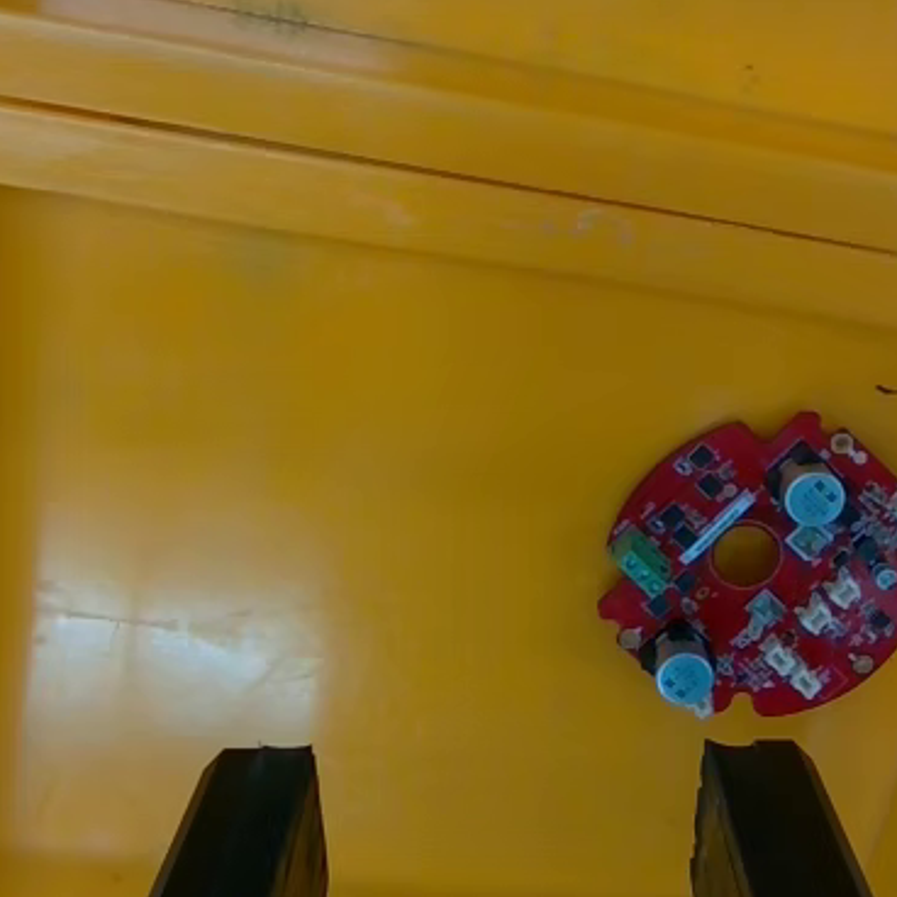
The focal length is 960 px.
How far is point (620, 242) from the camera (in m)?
0.186
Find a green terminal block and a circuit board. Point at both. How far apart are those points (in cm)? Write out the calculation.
Green terminal block: pixel (642, 559), depth ≈ 26.3 cm
Circuit board: pixel (842, 586), depth ≈ 27.4 cm
Difference in the image plane ≈ 6.0 cm
Depth difference = 27.4 - 26.3 = 1.1 cm
Distance = √(difference in the image plane² + depth difference²) = √(6.0² + 1.1²) = 6.1 cm
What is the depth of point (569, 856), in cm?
31.6
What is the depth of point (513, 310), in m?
0.257
